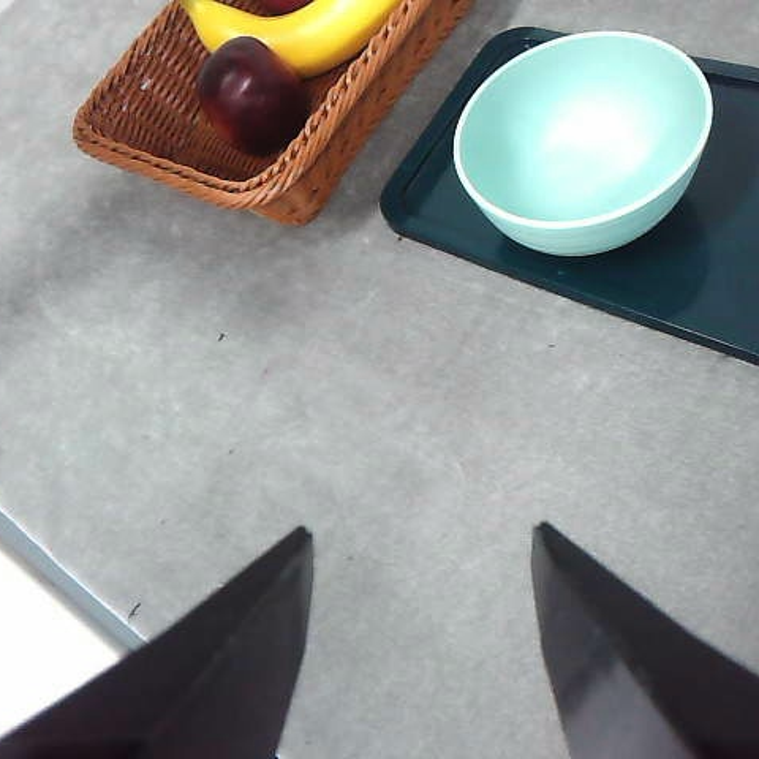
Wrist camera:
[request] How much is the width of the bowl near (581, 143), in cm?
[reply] My estimate is 11.9cm.
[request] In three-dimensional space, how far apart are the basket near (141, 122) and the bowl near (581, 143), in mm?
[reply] roughly 298mm
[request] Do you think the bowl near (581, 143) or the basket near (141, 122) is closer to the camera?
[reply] The bowl is closest.
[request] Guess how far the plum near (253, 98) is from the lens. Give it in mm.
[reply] Estimated at 434mm.
